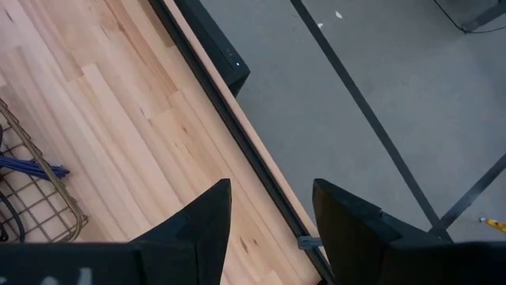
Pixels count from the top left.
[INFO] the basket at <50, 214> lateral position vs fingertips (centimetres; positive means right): -30
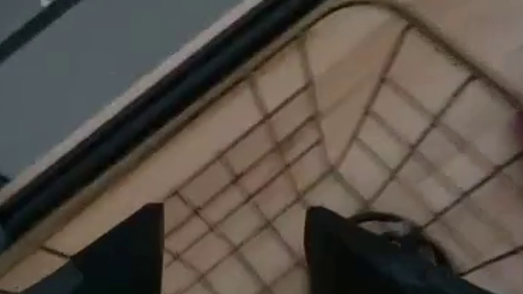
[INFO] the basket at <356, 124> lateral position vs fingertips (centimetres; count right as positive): +8
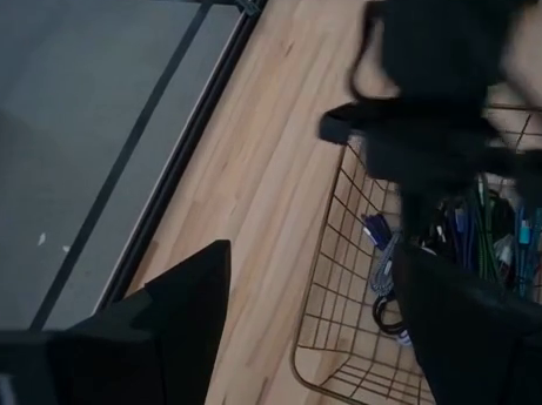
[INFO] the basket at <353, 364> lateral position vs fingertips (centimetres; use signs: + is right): +7
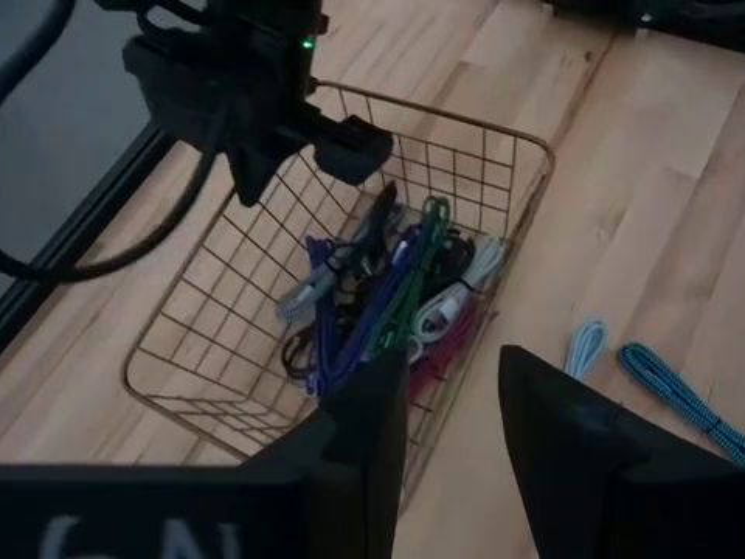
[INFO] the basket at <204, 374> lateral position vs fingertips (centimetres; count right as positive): -21
